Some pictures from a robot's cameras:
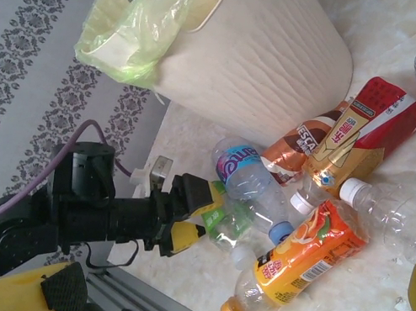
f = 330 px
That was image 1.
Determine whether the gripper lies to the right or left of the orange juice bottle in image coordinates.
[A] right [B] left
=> [B]
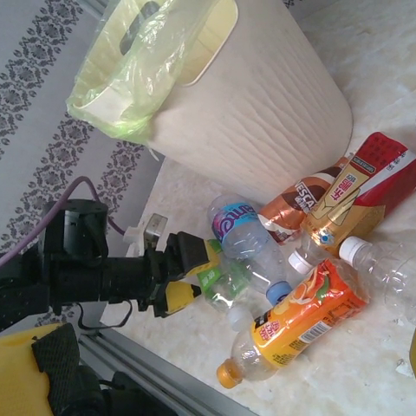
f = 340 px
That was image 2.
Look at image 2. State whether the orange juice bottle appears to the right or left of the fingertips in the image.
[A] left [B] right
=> [B]
